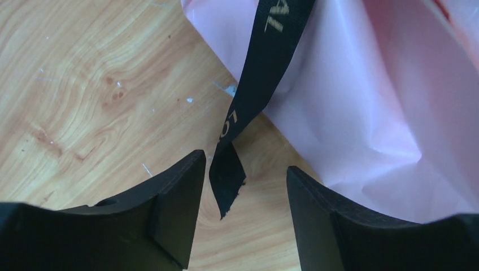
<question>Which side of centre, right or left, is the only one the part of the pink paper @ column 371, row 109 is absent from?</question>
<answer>left</answer>
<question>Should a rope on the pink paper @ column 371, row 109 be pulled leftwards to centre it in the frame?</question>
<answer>yes</answer>
